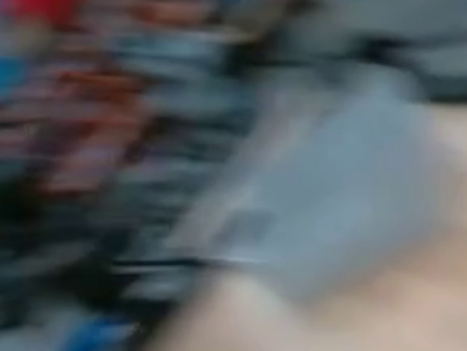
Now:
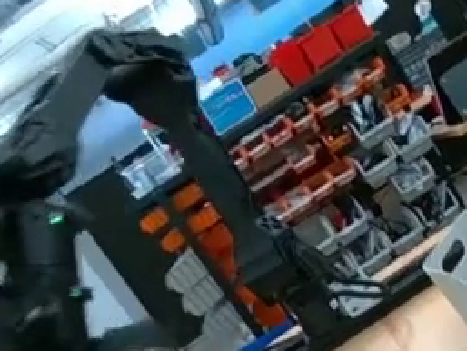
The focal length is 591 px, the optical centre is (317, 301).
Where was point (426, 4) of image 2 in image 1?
out of view
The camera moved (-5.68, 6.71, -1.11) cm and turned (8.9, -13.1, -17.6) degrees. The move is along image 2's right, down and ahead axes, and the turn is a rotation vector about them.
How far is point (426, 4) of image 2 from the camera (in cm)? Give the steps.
Match in image 1: out of view, so can't triangulate
Depth ≈ 432.3 cm
